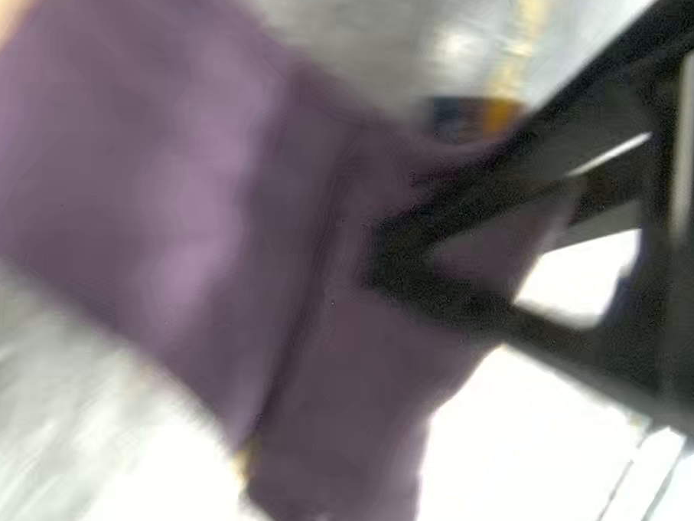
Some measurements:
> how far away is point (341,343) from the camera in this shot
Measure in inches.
5.7 inches
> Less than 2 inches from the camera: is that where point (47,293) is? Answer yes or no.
No
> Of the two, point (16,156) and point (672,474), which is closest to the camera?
Point (16,156)
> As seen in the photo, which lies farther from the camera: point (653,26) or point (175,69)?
Point (175,69)
